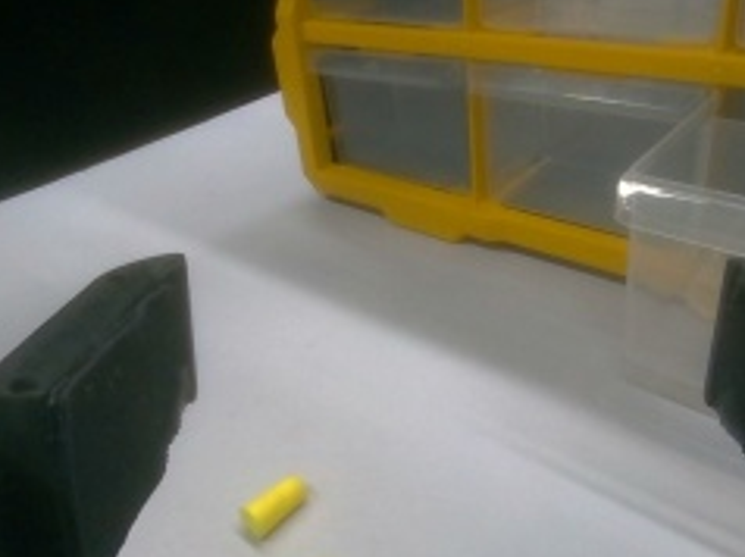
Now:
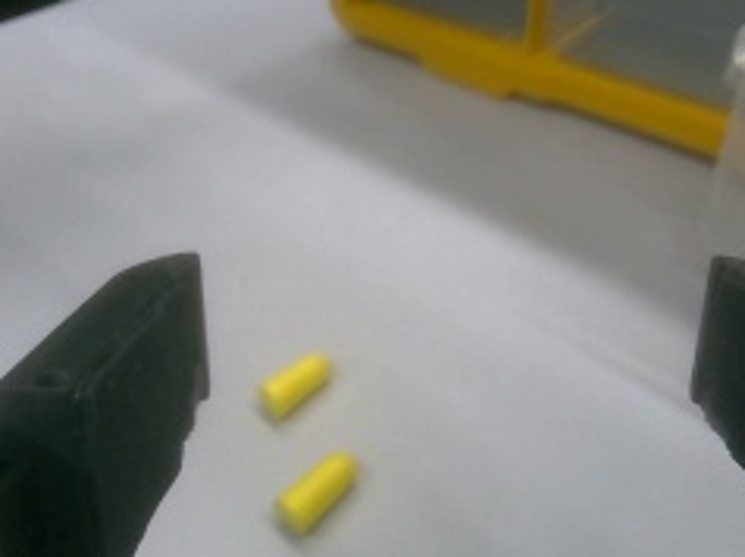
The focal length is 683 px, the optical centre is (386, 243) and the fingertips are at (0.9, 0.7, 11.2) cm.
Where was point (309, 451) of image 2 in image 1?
out of view
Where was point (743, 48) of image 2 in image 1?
[625, 187]
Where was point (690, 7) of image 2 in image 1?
[605, 157]
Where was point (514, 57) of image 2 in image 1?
[464, 206]
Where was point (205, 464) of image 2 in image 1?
out of view
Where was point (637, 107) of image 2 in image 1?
[572, 242]
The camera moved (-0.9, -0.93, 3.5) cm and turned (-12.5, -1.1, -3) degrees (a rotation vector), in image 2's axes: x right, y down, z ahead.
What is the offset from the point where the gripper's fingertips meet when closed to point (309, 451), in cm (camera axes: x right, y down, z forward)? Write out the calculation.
Match in image 1: out of view, so can't triangulate
Depth by eye ≈ 20.7 cm
Right of the camera = (x - centre x) × depth / focal length = (309 - 386) × 20.7 / 683 = -2.3 cm
Down from the camera = (y - centre y) × depth / focal length = (451 - 243) × 20.7 / 683 = 6.3 cm
Offset = (right, down, depth) - fingertips = (-2.3, 6.3, 20.7) - (0.9, 0.7, 11.2) = (-3.2, 5.6, 9.5) cm
Would closing now pinch that exact spot? no
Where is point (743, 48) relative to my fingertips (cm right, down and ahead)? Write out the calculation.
Match in image 1: (625, 187)
Lens distortion: small
Without the rotation = (625, 187) rotated by (12.5, 1.1, 3) degrees = (657, 45)
Disparity in x = 657 - 743 = -86 px
Pixels from centre = 657 - 386 = 271 px
Depth = (focal length × move right - pixels from centre × move ahead) / disparity = (683 × (-0.9) - 271 × 3.5) / (-86) = (-614.7 - 948.5) / (-86) = -1563.2 / (-86) = 18.2 cm
Right of the camera = (x - centre x) × depth / focal length = (743 - 386) × 18.2 / 683 = 9.5 cm
Down from the camera = (y - centre y) × depth / focal length = (48 - 243) × 18.2 / 683 = -5.2 cm
Offset = (right, down, depth) - fingertips = (9.5, -5.2, 18.2) - (0.9, 0.7, 11.2) = (8.6, -5.9, 7.0) cm
Would closing now pinch that exact spot? no
